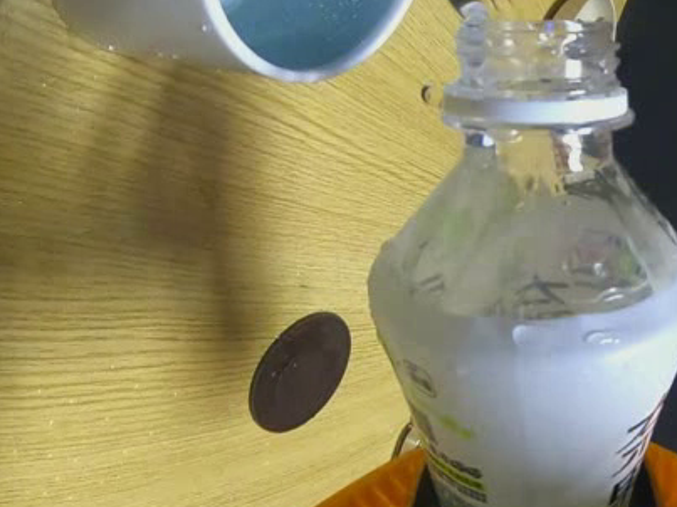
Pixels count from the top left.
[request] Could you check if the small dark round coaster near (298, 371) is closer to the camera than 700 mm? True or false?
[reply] True.
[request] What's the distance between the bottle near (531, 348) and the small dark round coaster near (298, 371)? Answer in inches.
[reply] 13.4 in.
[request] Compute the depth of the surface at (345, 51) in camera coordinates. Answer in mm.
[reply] 143 mm.
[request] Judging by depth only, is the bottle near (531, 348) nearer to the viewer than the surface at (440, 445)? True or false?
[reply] True.
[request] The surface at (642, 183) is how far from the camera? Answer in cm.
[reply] 62.2 cm.
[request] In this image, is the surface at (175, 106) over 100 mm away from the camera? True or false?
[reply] True.
